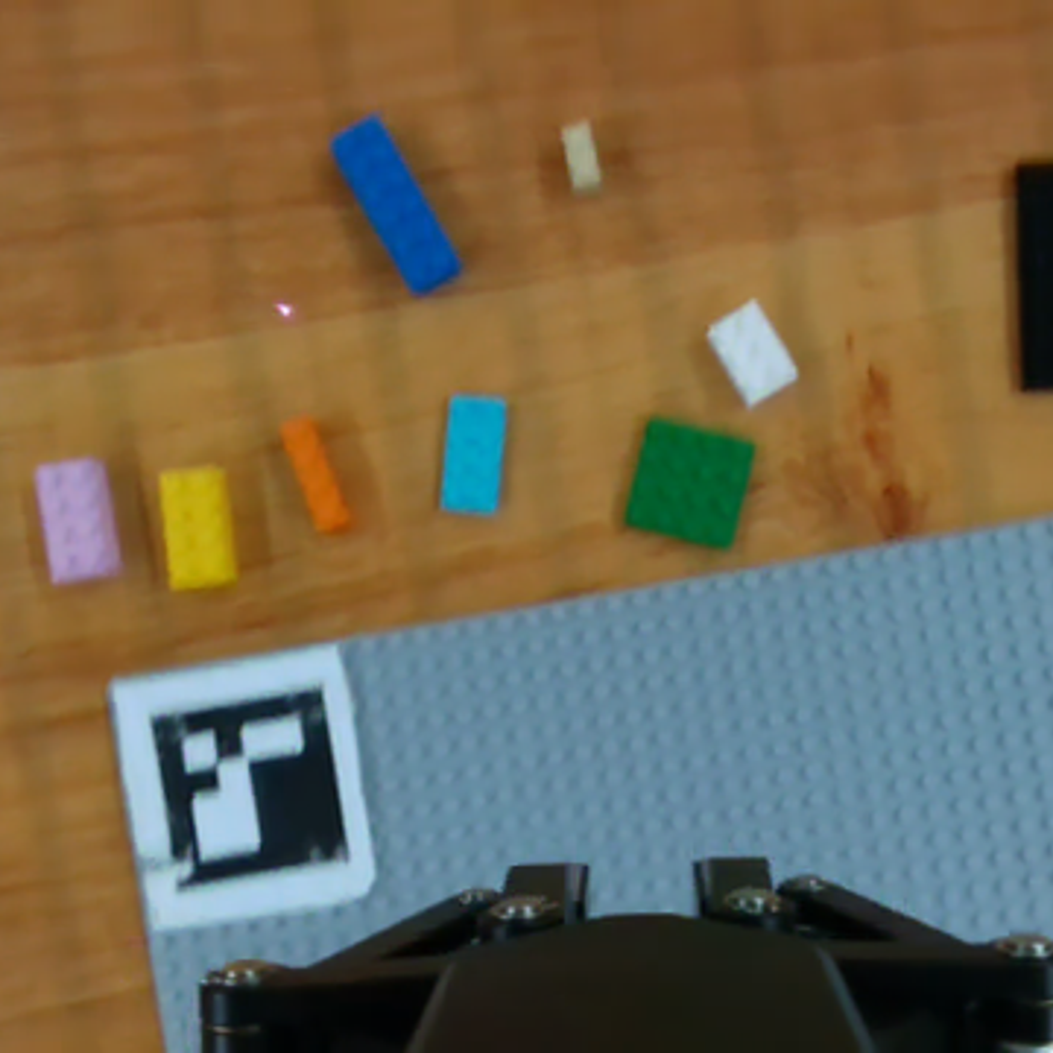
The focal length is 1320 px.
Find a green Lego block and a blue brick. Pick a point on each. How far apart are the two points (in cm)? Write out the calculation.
Green Lego block: pixel (697, 463), depth ≈ 36.8 cm
Blue brick: pixel (396, 209), depth ≈ 36.3 cm
Offset in the image plane ≈ 10.8 cm
Depth offset = 36.8 - 36.3 = 0.5 cm
Total distance = √(offset in the image plane² + depth offset²) = √(10.8² + 0.5²) = 10.8 cm
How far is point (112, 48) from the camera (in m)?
0.377
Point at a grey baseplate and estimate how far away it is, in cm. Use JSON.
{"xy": [937, 718], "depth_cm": 36.6}
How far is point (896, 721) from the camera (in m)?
0.367
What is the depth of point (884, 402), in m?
0.370
